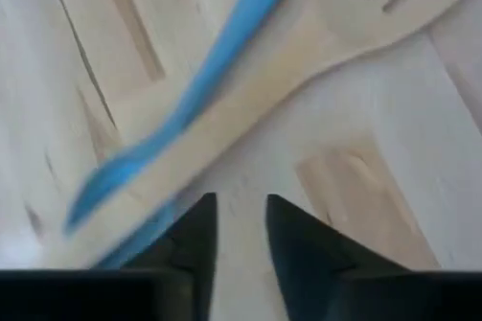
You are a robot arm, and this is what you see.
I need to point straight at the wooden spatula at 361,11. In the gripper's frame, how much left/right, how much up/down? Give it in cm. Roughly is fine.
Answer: It's 7 cm to the right and 7 cm up in the gripper's frame.
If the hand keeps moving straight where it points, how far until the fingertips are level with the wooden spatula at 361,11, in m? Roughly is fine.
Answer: Around 0.08 m to go.
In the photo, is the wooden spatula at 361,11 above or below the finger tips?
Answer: In the photo, the wooden spatula at 361,11 is above the finger tips.
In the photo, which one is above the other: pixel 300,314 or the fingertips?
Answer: The fingertips appear above pixel 300,314 in the photo.
